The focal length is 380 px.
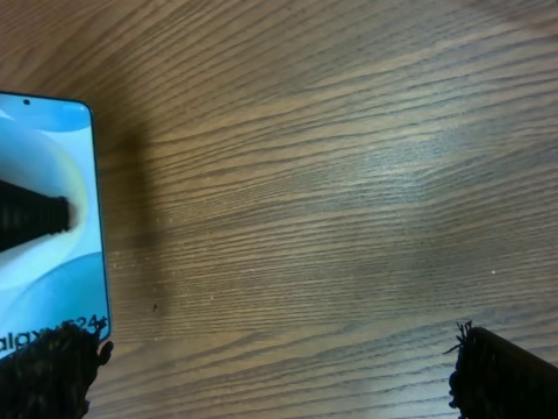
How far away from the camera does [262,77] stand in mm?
267

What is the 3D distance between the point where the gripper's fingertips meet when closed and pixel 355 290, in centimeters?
16.7

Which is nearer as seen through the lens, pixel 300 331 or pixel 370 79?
pixel 370 79

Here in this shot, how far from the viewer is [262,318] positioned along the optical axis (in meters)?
0.28

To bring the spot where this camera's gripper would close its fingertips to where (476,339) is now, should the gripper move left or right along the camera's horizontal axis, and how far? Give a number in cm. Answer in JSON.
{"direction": "right", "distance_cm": 4.7}

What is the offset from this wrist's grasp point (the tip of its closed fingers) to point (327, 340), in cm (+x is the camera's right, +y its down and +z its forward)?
(3.4, 5.7, 16.8)

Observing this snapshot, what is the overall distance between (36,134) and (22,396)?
19.3 cm

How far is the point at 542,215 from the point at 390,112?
0.11 metres

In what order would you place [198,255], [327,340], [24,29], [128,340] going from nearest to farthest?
[327,340], [198,255], [128,340], [24,29]

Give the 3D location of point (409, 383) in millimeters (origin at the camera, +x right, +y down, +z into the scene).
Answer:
(85, 113, 244)

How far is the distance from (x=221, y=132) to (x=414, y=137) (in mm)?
136

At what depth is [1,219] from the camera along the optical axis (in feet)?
0.63

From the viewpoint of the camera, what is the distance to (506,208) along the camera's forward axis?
219 mm

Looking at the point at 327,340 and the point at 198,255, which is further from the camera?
the point at 198,255

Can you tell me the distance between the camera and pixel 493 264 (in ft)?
0.73

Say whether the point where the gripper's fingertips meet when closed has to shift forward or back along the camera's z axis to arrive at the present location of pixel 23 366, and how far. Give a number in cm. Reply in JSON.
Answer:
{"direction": "back", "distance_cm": 2.6}

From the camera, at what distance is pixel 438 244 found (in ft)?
0.76

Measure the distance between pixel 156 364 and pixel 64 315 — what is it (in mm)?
118

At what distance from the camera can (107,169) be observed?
1.056 ft

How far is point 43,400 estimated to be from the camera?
0.08 meters

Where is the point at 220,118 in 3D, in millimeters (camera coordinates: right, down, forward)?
(-43, -68, 281)

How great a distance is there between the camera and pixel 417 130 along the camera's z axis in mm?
233

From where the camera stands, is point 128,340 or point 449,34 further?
point 128,340

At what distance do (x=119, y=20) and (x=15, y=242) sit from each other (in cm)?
20.8

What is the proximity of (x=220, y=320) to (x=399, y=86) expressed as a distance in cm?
21.0

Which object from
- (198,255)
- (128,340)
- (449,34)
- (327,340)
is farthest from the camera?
(128,340)

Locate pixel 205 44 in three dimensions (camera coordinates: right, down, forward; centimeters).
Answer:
(-5.5, -12.3, 28.1)
